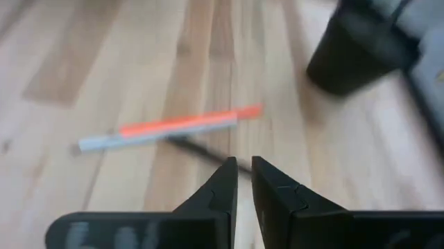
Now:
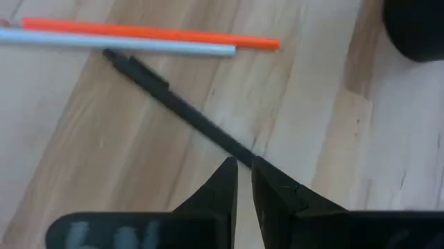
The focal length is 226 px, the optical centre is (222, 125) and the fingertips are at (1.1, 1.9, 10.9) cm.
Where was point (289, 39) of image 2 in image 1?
[264, 106]
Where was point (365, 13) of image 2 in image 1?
[297, 77]
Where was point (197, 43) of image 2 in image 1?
[214, 121]
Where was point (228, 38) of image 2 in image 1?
[230, 113]
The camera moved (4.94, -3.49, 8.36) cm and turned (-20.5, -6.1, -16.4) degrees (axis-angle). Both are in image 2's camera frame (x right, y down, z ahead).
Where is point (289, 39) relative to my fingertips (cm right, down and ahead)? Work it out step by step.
Same point in image 1: (264, 106)
Lens distortion: small
Without the rotation = (264, 106) rotated by (20.5, 6.1, 16.4) degrees = (311, 36)
Disparity in x = 311 − 289 = 22 px
Pixels from centre = 311 − 222 = 89 px
Depth = (focal length × move right − pixels from centre × move ahead) / disparity = (226 × 4.94 − 89 × 8.36) / 22 = (1116.44 − 744.04) / 22 = 372.4 / 22 = 16.9 cm
Right of the camera = (x − centre x) × depth / focal length = (289 − 222) × 16.9 / 226 = 5.0 cm
Down from the camera = (y − centre y) × depth / focal length = (39 − 125) × 16.9 / 226 = -6.4 cm
From the fingertips = (right, down, depth) − fingertips = (5.0, -6.4, 16.9) − (1.1, 1.9, 10.9) = (3.9, -8.3, 6.0) cm
Between the fingers? no
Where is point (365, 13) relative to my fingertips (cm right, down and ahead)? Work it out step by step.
Same point in image 1: (297, 77)
Lens distortion: small
Without the rotation = (297, 77) rotated by (20.5, 6.1, 16.4) degrees = (363, 11)
Disparity in x = 363 − 365 = -2 px, too small to triangulate
Depth by eye ≈ 19.8 cm
Right of the camera ≈ 12.7 cm
Down from the camera ≈ -10.0 cm
From the fingertips = (right, down, depth) − fingertips = (12.7, -10.0, 19.8) − (1.1, 1.9, 10.9) = (11.6, -11.9, 8.9) cm
Between the fingers? no
